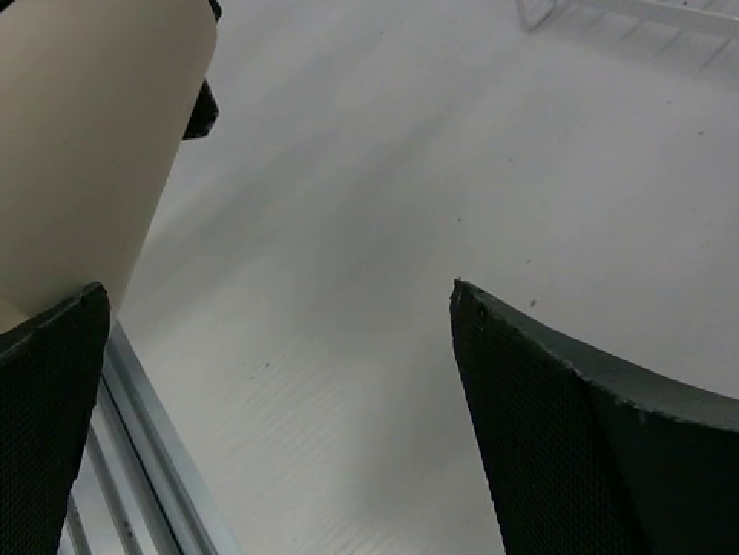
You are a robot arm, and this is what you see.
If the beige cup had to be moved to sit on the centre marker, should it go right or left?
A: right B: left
A: right
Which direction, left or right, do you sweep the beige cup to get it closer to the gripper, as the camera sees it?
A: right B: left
A: right
